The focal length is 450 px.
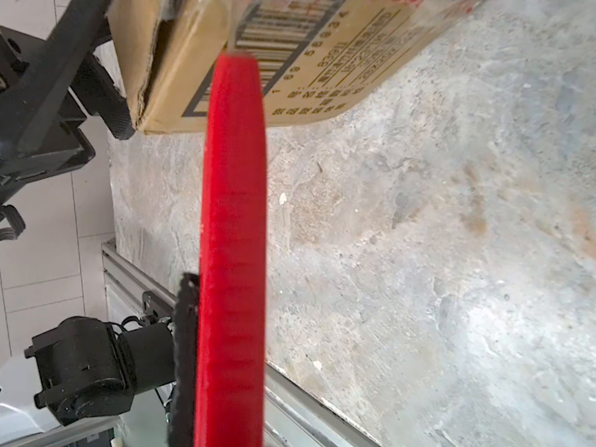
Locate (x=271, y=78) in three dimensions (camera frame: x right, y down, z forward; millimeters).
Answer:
(-13, -55, 185)

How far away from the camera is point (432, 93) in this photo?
225 millimetres

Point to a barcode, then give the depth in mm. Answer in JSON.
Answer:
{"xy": [290, 27], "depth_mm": 156}

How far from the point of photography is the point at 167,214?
0.490m

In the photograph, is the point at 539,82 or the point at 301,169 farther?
the point at 301,169

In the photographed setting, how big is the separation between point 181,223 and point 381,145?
0.271m

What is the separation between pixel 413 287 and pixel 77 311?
0.641 meters

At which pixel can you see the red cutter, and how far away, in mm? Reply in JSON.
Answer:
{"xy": [232, 245], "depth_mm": 76}

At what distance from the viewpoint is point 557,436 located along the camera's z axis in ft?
0.670

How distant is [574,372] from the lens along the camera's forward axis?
0.196m

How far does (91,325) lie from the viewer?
408mm

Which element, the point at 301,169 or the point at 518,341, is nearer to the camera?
the point at 518,341

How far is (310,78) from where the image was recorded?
0.202 m

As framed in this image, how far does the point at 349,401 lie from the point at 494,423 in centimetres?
9.4

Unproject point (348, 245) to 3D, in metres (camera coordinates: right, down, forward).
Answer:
(0.027, 0.013, 0.280)

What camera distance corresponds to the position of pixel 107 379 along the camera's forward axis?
1.258ft

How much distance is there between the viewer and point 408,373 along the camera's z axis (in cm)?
25.8

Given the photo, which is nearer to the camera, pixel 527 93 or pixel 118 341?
pixel 527 93

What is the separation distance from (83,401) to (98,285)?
38.4 centimetres
